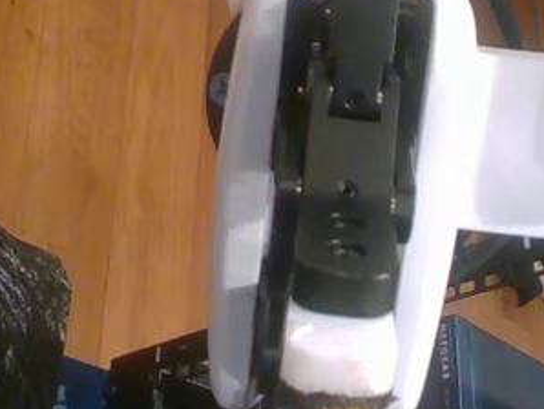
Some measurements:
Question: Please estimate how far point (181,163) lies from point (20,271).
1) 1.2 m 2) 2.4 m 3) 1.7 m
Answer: 3

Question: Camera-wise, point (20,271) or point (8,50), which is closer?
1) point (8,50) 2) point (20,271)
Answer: 2

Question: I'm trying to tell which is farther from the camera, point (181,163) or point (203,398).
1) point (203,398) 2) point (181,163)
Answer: 2

